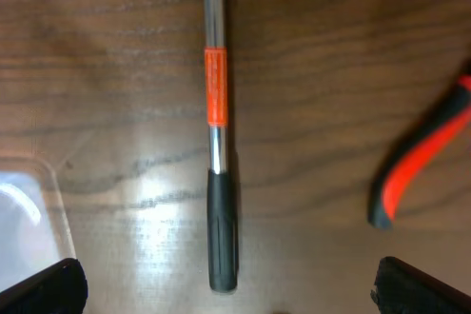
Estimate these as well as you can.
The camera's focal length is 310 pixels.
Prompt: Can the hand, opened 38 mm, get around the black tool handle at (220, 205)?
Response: Yes

